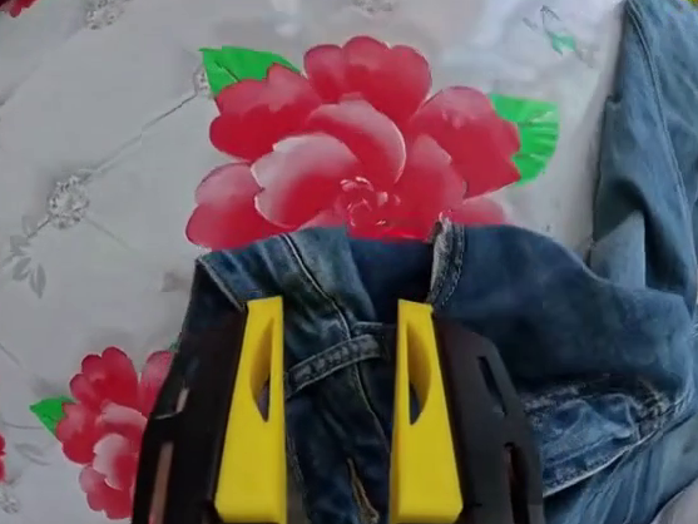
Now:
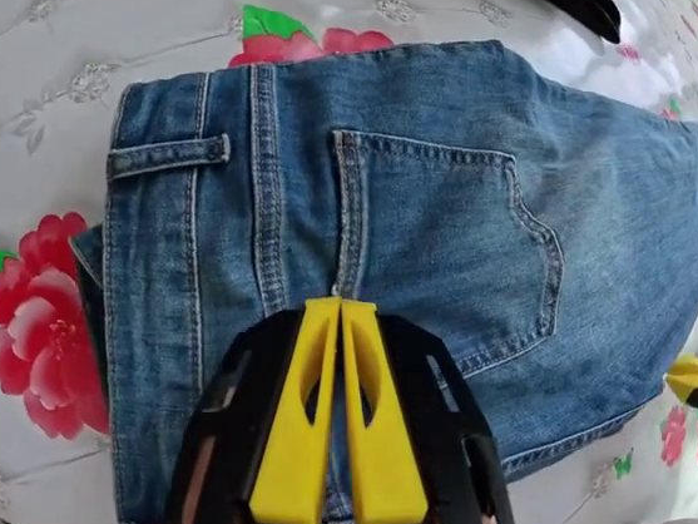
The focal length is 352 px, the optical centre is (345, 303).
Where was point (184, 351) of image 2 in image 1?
hidden
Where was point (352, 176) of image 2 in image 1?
moved
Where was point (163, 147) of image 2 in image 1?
moved
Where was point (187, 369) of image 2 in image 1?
hidden
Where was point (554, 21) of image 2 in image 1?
out of view
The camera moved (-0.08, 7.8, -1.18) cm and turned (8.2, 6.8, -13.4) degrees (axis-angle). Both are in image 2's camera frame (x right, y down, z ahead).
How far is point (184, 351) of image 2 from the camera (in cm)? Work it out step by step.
In image 1: hidden, so can't triangulate
Depth ~ 16.2 cm
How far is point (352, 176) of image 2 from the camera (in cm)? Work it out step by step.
In image 1: it moved, so can't triangulate
Depth ~ 18.6 cm
